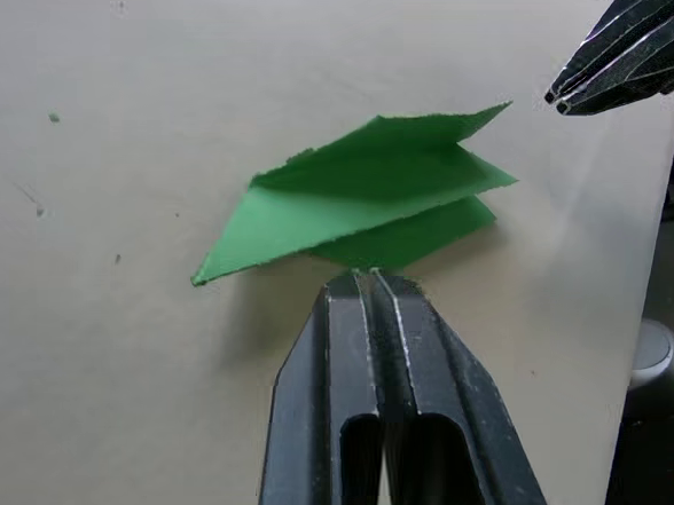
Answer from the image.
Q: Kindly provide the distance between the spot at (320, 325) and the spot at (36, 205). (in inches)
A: About 4.6 inches
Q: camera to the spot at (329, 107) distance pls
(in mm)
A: About 228 millimetres
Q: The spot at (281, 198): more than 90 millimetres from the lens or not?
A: Yes
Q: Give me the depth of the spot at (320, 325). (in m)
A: About 0.073 metres
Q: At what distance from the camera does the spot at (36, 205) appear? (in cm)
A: About 14.0 centimetres
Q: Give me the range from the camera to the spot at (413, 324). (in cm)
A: About 7.1 centimetres
